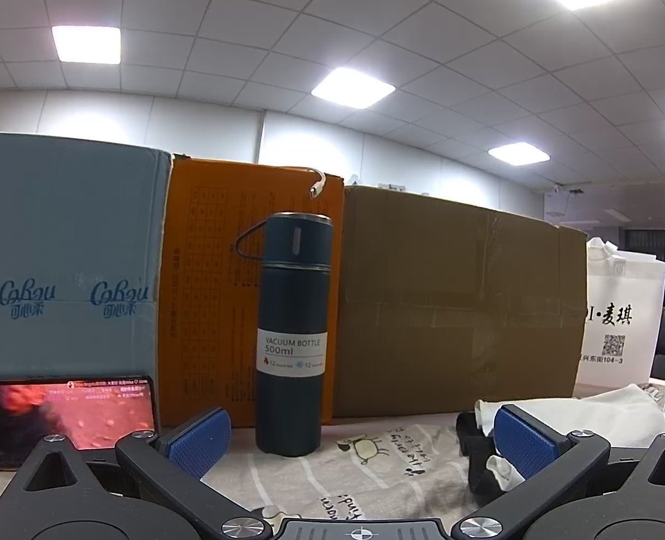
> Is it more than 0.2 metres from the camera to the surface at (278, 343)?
Yes
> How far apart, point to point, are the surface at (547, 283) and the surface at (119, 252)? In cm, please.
Approx. 54.9 centimetres
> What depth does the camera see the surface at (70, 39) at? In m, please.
Approx. 2.430 metres
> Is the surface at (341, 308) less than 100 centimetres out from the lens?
Yes
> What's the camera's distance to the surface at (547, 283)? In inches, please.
Approx. 21.2 inches
